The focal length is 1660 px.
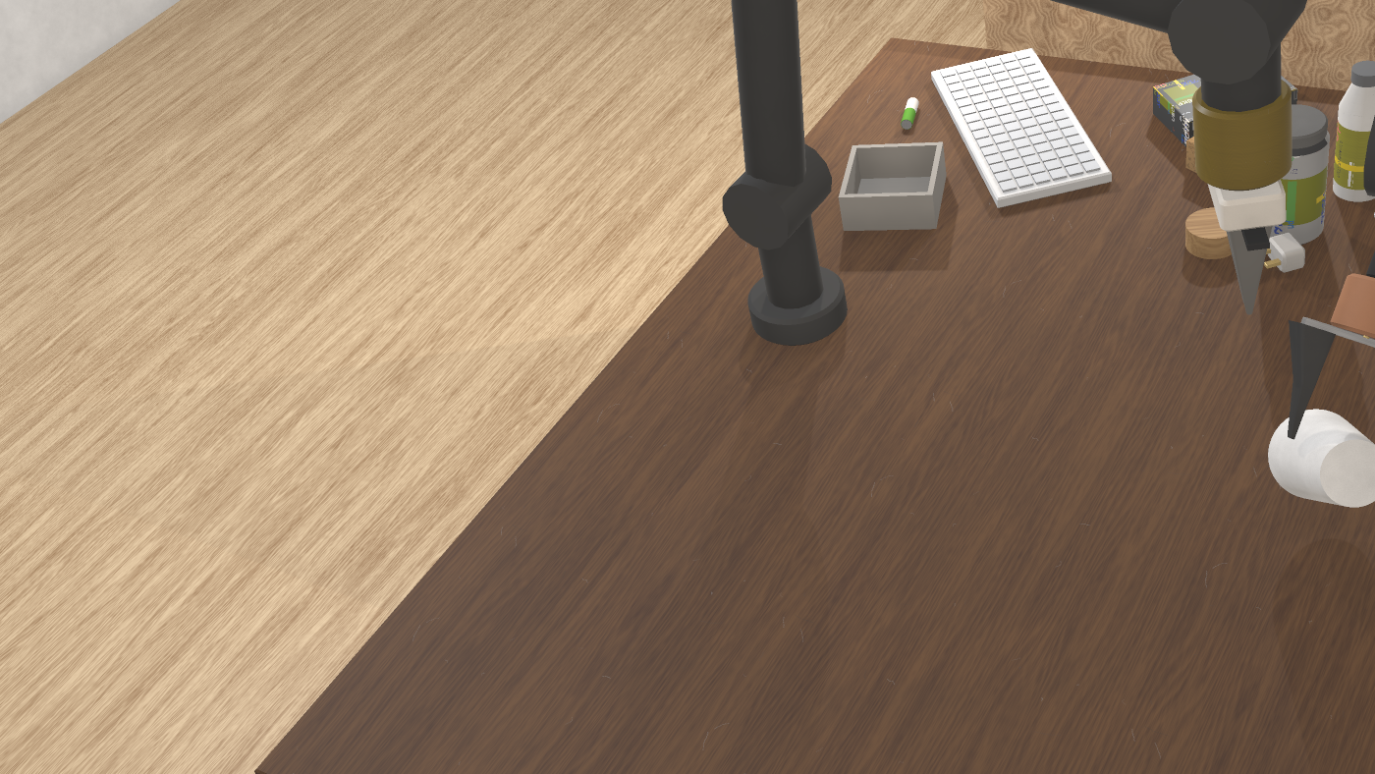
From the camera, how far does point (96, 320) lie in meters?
3.206

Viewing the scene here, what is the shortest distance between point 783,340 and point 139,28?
3007 millimetres

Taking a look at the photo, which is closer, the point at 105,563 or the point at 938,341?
the point at 938,341

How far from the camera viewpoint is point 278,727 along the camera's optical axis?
7.618ft

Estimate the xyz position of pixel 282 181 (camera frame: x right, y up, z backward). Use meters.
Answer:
(-0.848, 0.431, -3.481)

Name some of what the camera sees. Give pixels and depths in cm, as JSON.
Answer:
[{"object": "cup", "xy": [1324, 461], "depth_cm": 131.6}, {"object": "charger", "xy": [1285, 252], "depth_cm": 166.2}]

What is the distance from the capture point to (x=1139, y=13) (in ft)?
4.186

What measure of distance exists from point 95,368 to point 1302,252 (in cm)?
222.6

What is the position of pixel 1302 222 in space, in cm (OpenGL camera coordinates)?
(62.2, 16.6, -168.0)

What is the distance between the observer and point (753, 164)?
1.618 metres

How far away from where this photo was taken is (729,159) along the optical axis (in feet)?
10.564

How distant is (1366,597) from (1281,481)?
11.9 centimetres

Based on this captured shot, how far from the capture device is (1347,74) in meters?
2.222

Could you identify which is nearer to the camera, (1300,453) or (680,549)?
(1300,453)

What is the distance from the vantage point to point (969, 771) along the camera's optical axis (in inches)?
51.03

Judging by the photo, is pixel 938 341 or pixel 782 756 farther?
pixel 938 341

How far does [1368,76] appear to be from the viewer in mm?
1657

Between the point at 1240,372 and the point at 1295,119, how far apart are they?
0.885 feet
